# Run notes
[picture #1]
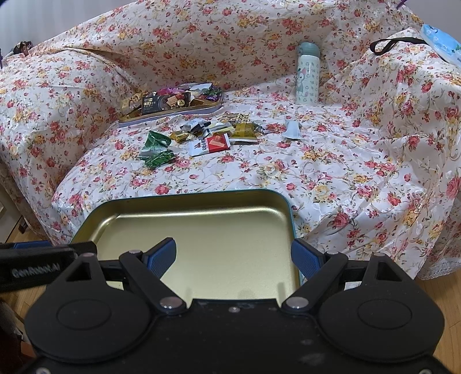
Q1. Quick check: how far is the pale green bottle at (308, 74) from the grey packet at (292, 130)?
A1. 9.4 inches

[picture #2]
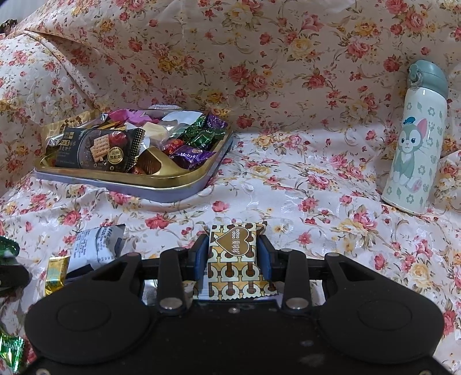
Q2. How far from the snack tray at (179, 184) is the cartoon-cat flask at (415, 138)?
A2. 10.3 inches

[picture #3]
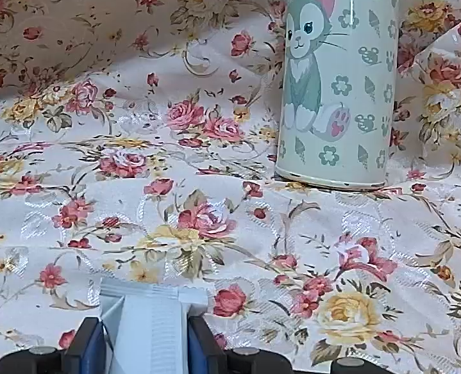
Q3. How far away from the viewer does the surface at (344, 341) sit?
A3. 6.4 inches

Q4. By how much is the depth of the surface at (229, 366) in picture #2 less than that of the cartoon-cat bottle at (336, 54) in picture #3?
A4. 7.9 inches

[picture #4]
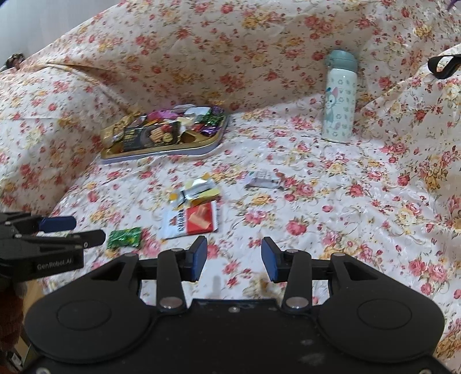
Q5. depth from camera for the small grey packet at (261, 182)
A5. 12.8 inches

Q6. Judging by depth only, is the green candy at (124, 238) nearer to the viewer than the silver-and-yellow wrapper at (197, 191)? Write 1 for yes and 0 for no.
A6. 1

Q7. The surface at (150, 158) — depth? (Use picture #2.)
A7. 8.2 inches

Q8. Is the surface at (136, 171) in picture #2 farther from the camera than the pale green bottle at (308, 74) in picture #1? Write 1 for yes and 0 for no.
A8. 0

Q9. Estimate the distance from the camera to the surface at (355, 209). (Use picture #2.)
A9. 7.6 inches

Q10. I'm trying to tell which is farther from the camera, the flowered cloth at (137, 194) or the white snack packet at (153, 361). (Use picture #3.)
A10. the flowered cloth

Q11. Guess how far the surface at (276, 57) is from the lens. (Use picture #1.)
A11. 22.0 inches

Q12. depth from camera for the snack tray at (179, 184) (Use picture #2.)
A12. 7.5 inches

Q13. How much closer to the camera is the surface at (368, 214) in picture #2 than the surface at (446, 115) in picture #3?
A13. 3.1 inches

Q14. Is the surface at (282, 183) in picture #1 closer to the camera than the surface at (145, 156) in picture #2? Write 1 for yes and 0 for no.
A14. 0

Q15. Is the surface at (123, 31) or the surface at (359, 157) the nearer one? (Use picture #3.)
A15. the surface at (359, 157)

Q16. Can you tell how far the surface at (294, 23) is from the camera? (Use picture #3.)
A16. 9.8 inches

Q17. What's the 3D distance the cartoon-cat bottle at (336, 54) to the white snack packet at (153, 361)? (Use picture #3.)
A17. 7.1 inches

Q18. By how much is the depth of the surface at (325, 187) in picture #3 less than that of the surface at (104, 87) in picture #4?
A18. 8.8 inches

